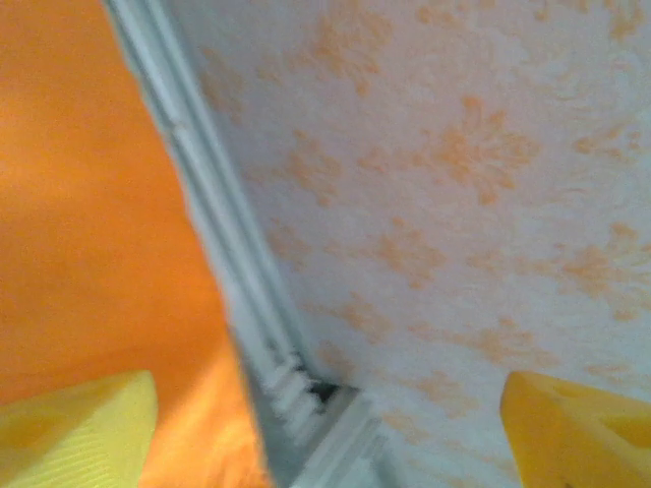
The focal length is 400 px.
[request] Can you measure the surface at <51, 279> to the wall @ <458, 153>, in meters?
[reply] Around 0.188 meters, point to point.
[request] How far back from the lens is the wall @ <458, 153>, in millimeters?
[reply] It's 207 millimeters away.
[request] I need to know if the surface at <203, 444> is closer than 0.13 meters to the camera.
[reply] No.
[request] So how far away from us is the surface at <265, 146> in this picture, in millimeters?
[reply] That's 295 millimeters.
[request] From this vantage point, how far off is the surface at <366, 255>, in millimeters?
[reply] I'd estimate 293 millimeters.
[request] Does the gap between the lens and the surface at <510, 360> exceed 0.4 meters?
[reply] No.
